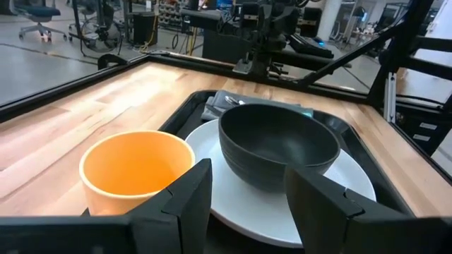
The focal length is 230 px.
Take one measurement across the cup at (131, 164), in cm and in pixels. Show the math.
Real size ≈ 8.5 cm
Opposite edges: (85, 193), (177, 137)
Apparent size = sqrt((177 - 85)^2 + (193 - 137)^2) = 108 px
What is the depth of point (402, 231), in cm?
4.3
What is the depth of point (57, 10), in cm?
405.8
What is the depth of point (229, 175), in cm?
28.5
